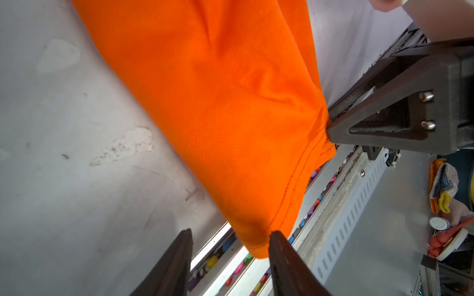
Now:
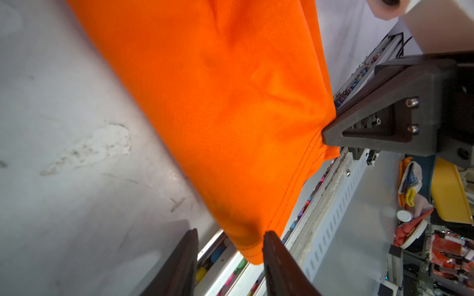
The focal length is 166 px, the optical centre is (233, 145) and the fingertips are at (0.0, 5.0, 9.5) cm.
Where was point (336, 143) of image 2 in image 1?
[342, 140]
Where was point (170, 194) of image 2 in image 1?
[184, 185]
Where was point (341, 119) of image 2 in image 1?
[346, 116]
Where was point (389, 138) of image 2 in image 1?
[402, 135]
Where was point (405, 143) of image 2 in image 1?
[420, 141]
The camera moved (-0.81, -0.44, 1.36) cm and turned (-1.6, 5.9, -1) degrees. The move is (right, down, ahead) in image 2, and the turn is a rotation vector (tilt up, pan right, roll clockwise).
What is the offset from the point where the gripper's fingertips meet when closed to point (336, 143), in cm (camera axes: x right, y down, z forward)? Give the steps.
Match in image 1: (342, 140)
Lens distortion: small
Without the rotation = (342, 140) rotated by (1.6, -5.9, 1) degrees = (319, 137)
Shift in x = 319 - 336 = -17 px
Pixels from centre = 319 - 233 = 86 px
Depth = (focal length × move right - pixels from centre × move ahead) / shift = (166 × (-0.81) - 86 × 1.36) / (-17) = (-134.46 - 116.96) / (-17) = -251.42 / (-17) = 14.8 cm
Right of the camera = (x - centre x) × depth / focal length = (336 - 233) × 14.8 / 166 = 9.2 cm
Down from the camera = (y - centre y) × depth / focal length = (143 - 145) × 14.8 / 166 = -0.2 cm
From the fingertips = (right, down, depth) - fingertips = (9.2, -0.2, 14.8) - (0.0, 5.0, 9.5) = (9.2, -5.2, 5.3) cm
Between the fingers? no
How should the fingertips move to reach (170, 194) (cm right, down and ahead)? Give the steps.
Match in image 1: (184, 185)
Lens distortion: small
Without the rotation = (184, 185) rotated by (1.6, -5.9, 1) degrees = (164, 180)
Shift in y = 180 - 194 = -14 px
Pixels from centre = 180 - 145 = 35 px
Depth = (focal length × move down - pixels from centre × move ahead) / shift = (166 × (-0.44) - 35 × 1.36) / (-14) = (-73.04 - 47.6) / (-14) = -120.64 / (-14) = 8.6 cm
Right of the camera ≈ -3.3 cm
Down from the camera ≈ 2.4 cm
From the fingertips = (right, down, depth) - fingertips = (-3.3, 2.4, 8.6) - (0.0, 5.0, 9.5) = (-3.3, -2.6, -0.9) cm
Between the fingers? no
